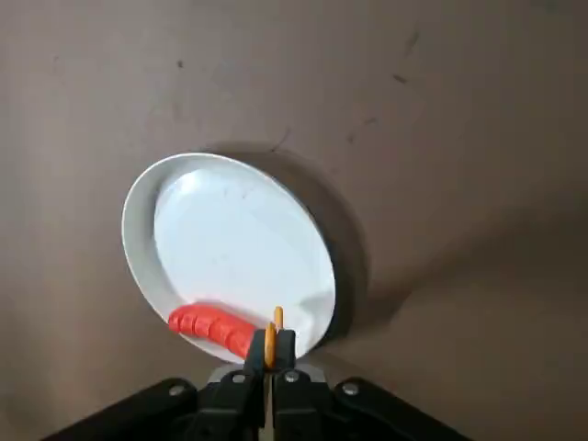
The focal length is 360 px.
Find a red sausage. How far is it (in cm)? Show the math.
Location: (203, 321)
Opposite edges: (207, 337), (218, 308)
Size in the image = √((218 − 207)² + (337 − 308)²) = 31 px
Real size ≈ 2.5 cm
Depth = focal length × real size / size in the image = 360 × 2.5 / 31 = 29.0 cm
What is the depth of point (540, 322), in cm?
20.9
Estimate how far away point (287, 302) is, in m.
0.272
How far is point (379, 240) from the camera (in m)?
0.228
